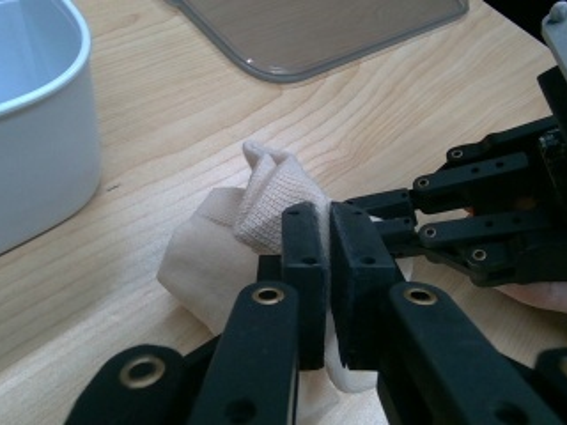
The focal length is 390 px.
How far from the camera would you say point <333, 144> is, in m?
~0.248 m
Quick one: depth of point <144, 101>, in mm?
~225 mm
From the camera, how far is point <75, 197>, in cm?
~16.6 cm
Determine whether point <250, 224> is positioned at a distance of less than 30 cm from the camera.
yes
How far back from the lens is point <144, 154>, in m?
~0.206 m
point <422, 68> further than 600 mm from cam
no
